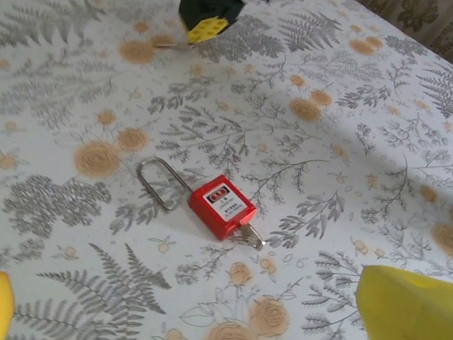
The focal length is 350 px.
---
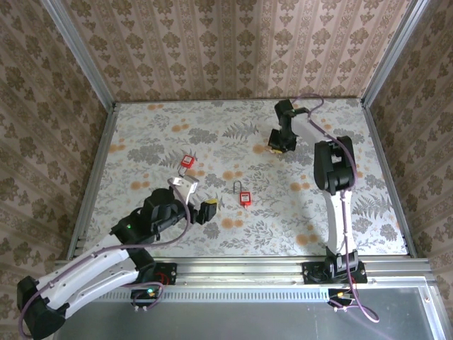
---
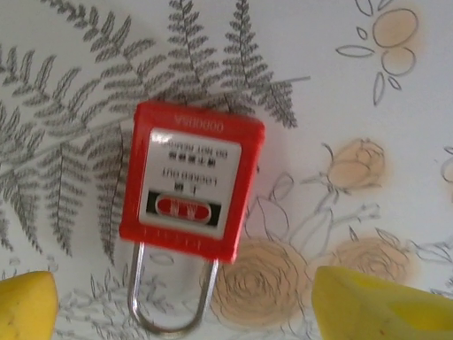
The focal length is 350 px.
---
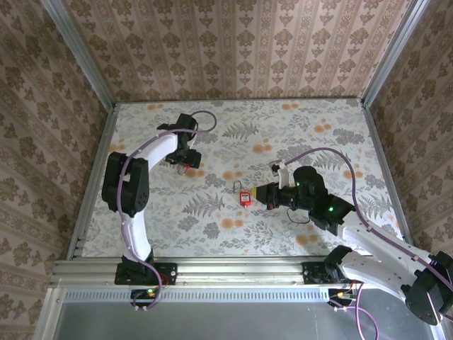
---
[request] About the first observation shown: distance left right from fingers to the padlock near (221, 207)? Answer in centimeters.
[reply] right: 3.4 cm
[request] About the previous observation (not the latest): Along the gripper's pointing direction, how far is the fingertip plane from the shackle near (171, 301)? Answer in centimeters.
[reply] about 3.0 cm
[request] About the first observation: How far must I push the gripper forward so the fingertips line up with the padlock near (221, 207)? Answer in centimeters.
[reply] about 17.5 cm
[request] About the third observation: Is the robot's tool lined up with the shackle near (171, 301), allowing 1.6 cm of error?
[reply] no
